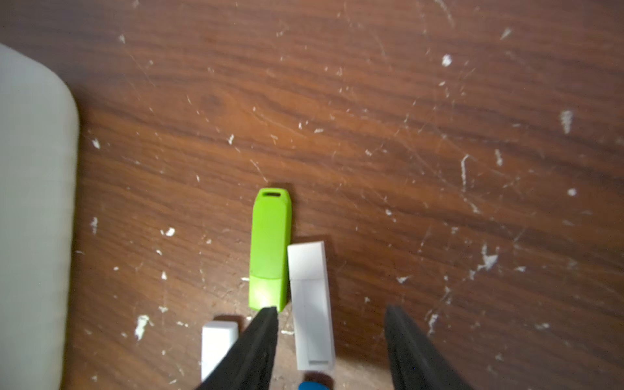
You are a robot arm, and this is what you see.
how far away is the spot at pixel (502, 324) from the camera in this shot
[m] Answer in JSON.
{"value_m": 0.100}
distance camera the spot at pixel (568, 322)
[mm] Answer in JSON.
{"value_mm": 95}
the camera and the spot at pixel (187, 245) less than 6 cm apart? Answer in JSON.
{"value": false}
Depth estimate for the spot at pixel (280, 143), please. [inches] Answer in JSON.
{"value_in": 5.0}
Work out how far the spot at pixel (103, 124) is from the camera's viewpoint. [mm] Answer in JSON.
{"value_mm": 150}
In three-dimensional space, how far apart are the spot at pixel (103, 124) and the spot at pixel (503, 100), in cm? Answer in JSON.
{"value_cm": 24.4}
